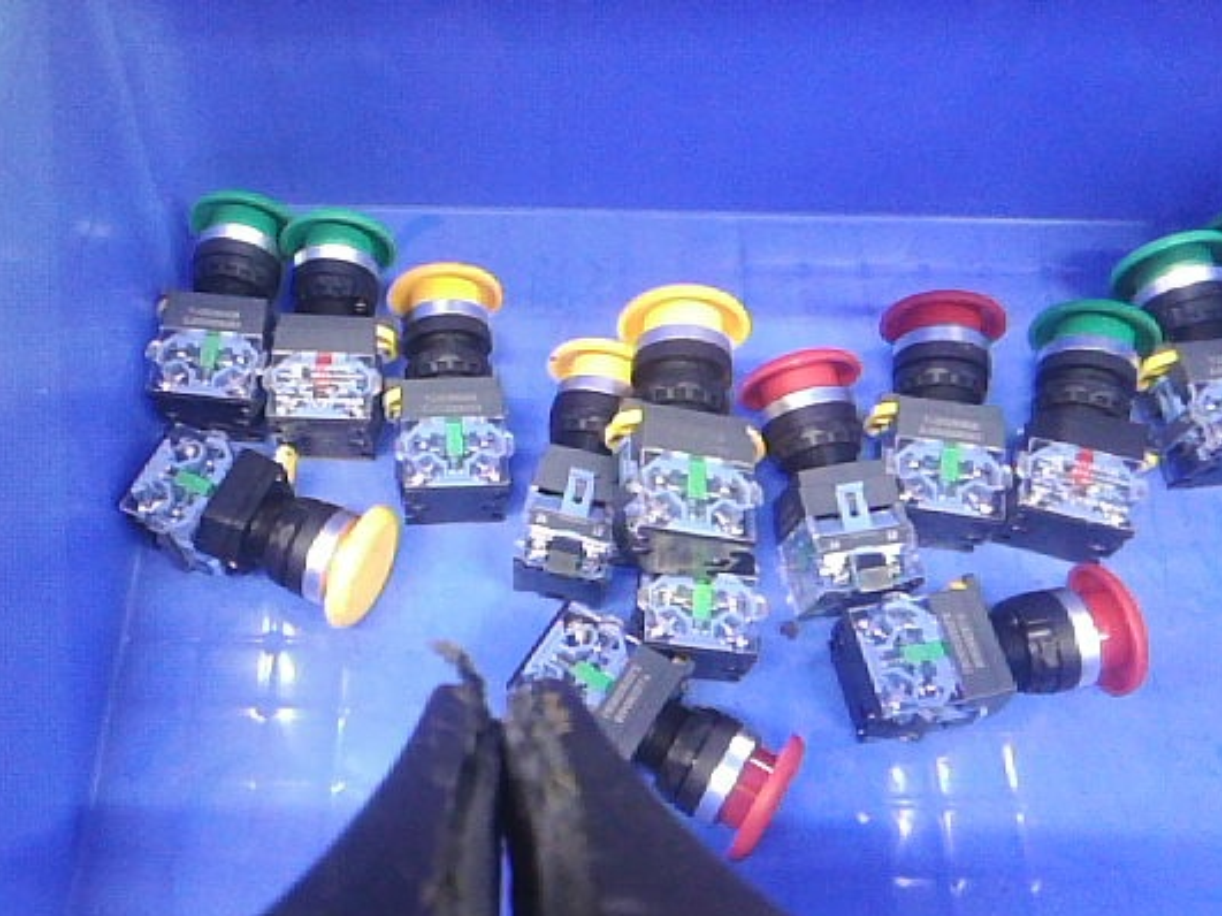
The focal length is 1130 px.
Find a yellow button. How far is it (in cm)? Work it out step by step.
Position in the image: (360, 569)
Edges: (340, 627), (380, 507)
Span in pixels = sqrt((380 - 340)^2 + (627 - 507)^2) = 126 px
Physical span: about 3.7 cm
Distance = focal length * physical span / span in pixels = 1130 * 3.7 / 126 = 33.2 cm
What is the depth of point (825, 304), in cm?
39.7
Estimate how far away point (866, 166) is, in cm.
38.8
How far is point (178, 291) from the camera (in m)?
0.375
